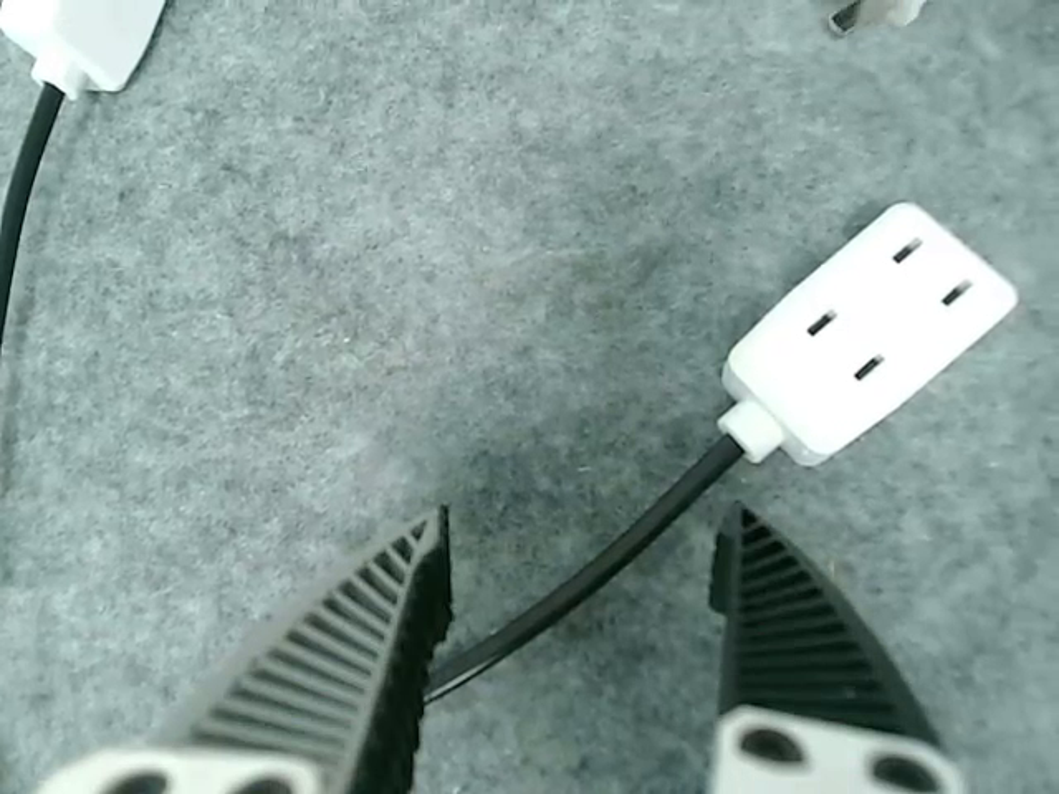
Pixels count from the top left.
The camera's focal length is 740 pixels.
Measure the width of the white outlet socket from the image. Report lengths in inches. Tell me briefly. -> Just about 1.2 inches.
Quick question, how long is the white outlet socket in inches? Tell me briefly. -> About 1.9 inches, I think.
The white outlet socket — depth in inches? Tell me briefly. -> 5.7 inches or so.
